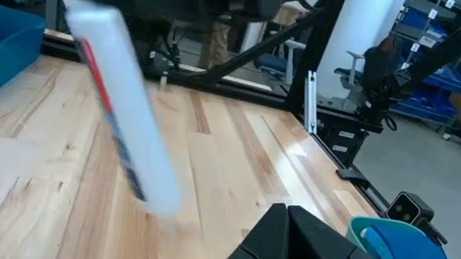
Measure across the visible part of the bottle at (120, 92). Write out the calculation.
Actual span ~ 2.9 cm
Edge pixels: (101, 100), (144, 84)
Span in the image = sqrt((144 - 101)**2 + (100 - 84)**2) = 46 px
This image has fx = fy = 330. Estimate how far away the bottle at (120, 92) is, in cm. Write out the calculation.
Distance = focal length * actual span / span in the image = 330 * 2.9 / 46 = 20.8 cm
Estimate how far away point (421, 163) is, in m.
3.582
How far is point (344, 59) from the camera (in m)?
4.591
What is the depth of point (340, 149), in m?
0.896
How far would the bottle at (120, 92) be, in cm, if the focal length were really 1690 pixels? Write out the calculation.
Distance = focal length * actual span / span in the image = 1690 * 2.9 / 46 = 106.5 cm
